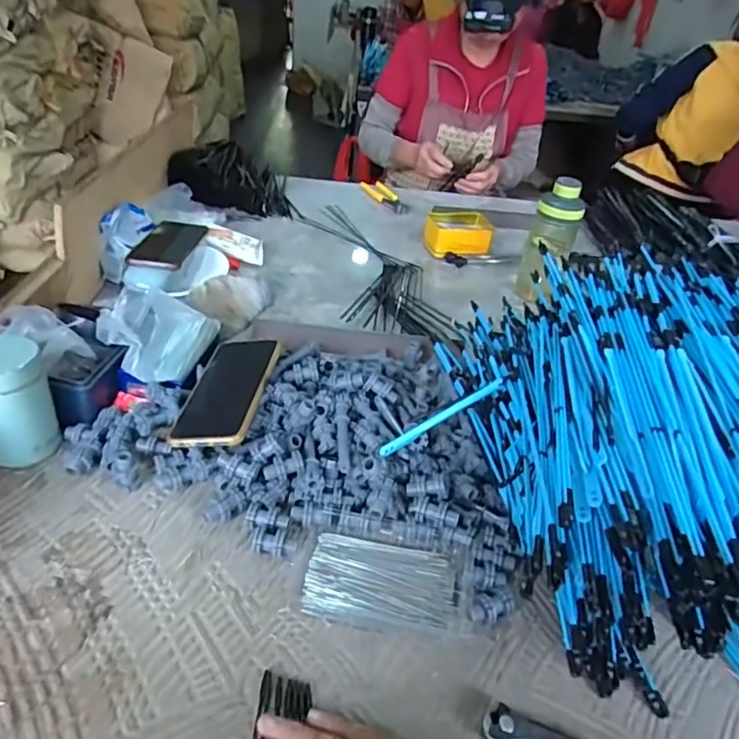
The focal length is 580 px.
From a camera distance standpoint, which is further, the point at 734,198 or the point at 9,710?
the point at 734,198

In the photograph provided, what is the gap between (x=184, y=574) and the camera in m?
0.483

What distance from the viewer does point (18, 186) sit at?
2017 mm

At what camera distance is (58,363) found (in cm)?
61.2

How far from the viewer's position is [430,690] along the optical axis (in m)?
0.425

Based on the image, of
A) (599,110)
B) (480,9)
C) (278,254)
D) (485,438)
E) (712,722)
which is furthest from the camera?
(599,110)

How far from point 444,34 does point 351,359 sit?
97.2cm

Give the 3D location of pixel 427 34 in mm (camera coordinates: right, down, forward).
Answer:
(133, -772, 1332)

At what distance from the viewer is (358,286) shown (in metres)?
0.925

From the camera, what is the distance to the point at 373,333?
773mm

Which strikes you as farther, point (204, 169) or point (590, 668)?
point (204, 169)

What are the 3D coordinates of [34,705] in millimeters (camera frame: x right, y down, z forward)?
(-225, 226, 387)

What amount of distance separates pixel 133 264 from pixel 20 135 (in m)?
1.654

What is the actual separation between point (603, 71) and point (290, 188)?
1.957 metres

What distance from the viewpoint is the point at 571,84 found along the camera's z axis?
7.724 ft

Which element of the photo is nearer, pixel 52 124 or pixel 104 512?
pixel 104 512

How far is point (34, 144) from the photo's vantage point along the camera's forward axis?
2092 mm

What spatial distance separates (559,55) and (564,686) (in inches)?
105.54

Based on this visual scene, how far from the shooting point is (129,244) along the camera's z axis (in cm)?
82.7

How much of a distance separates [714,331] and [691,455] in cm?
14.3

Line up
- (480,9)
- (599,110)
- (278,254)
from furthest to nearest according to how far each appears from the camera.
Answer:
(599,110)
(480,9)
(278,254)

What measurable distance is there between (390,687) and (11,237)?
2.238 metres

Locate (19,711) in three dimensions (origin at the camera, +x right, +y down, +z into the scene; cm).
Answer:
(-23.2, 22.7, 38.3)
